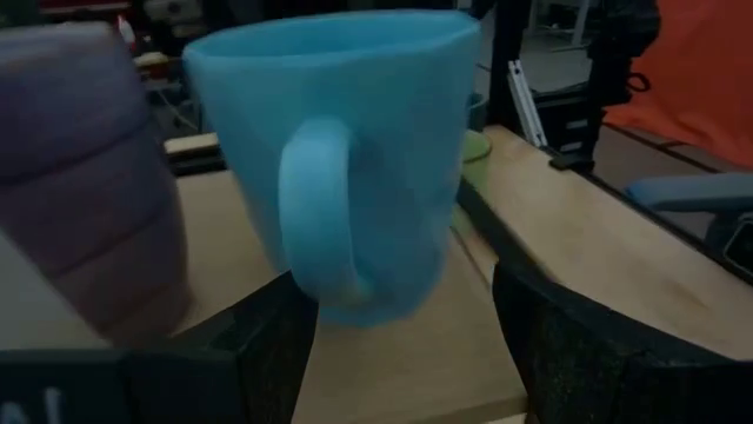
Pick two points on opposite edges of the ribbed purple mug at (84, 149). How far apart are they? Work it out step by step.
Physical span ≈ 8.8 cm
Opposite edges: (73, 24), (102, 333)
Span in pixels = √((102 − 73)² + (333 − 24)²) = 310 px
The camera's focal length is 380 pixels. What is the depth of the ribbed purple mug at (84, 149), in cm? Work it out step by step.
Depth = focal length × physical span ÷ span in pixels = 380 × 8.8 ÷ 310 = 10.8 cm
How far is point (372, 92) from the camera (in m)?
0.079
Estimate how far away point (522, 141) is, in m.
0.612
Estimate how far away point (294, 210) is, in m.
0.071
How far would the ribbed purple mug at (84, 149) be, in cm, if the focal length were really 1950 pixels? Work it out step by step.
Depth = focal length × physical span ÷ span in pixels = 1950 × 8.8 ÷ 310 = 55.4 cm
